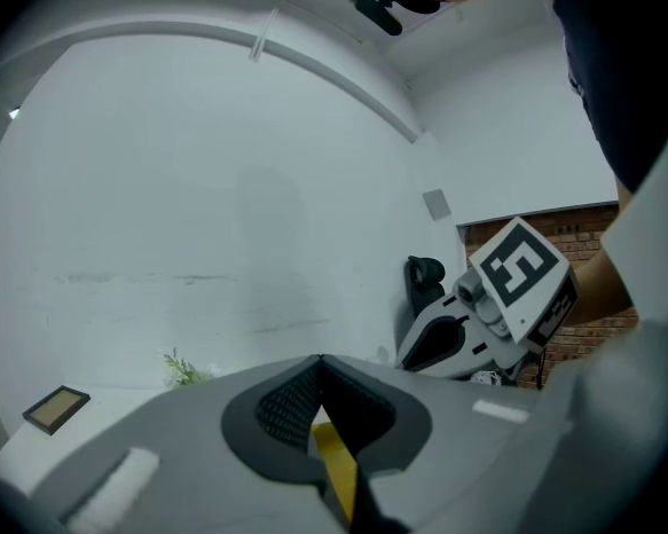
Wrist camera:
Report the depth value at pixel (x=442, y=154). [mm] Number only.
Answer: 1149
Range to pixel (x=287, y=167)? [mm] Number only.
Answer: 526
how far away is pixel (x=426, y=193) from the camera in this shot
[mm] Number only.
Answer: 1111
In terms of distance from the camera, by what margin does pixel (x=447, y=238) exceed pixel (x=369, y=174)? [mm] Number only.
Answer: 337
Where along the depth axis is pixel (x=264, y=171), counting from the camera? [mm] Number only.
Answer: 477
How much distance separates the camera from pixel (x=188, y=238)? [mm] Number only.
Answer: 345
